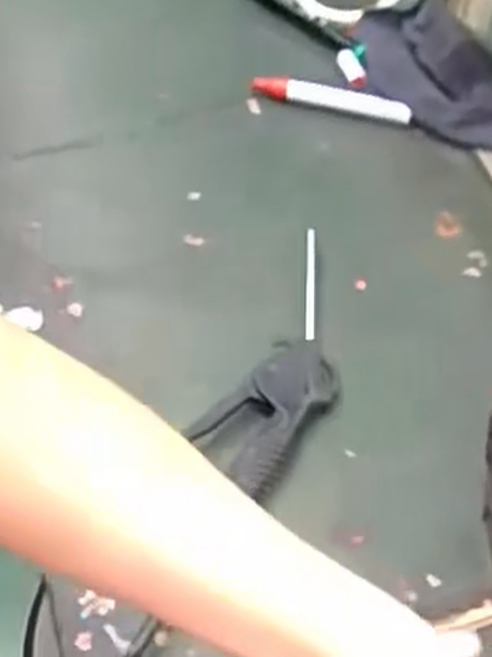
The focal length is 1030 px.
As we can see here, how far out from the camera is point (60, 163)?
808mm

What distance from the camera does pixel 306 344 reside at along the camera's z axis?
691 millimetres

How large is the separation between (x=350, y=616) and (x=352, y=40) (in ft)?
1.979

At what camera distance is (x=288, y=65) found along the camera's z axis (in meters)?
0.852

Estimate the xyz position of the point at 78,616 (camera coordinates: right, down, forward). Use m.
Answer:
(-0.102, 0.175, 0.615)

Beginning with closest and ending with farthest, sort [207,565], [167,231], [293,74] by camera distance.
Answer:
[207,565] < [167,231] < [293,74]

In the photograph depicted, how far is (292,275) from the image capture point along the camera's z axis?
726mm

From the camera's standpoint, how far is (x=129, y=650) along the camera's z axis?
594mm

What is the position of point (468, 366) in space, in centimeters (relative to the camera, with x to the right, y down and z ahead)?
(14.9, 2.6, 69.4)

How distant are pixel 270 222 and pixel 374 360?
0.136 meters

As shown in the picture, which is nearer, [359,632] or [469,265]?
[359,632]

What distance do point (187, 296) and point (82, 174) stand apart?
14.9 centimetres

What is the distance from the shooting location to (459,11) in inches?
30.28

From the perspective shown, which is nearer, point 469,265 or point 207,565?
point 207,565

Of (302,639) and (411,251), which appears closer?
(302,639)

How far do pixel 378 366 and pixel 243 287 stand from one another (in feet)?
0.367

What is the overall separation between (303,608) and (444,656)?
5.6 centimetres

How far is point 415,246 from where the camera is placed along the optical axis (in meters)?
0.748

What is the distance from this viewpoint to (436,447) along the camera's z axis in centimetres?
66.8

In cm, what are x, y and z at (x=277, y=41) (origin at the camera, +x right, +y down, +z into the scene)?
(2.6, -23.8, 88.0)

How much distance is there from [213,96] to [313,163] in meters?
0.126

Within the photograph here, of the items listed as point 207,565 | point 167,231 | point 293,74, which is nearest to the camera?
point 207,565

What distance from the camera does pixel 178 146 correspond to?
83.8 cm
